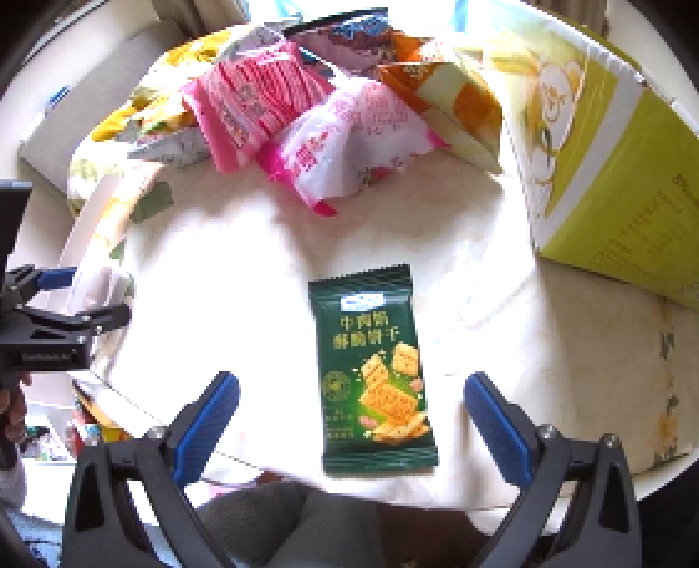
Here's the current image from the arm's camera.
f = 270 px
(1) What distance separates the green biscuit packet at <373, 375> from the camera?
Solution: 0.115 m
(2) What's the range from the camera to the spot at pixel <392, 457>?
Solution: 0.101 m
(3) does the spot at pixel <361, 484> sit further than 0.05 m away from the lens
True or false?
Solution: True
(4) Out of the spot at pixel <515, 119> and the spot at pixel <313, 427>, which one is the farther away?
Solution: The spot at pixel <515, 119>
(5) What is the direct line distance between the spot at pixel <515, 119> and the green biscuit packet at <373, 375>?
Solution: 0.211 m
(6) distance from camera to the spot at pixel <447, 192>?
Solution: 0.153 m
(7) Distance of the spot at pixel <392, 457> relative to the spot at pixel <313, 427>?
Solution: 0.039 m
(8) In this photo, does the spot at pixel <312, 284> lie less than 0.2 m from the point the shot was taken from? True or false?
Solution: True
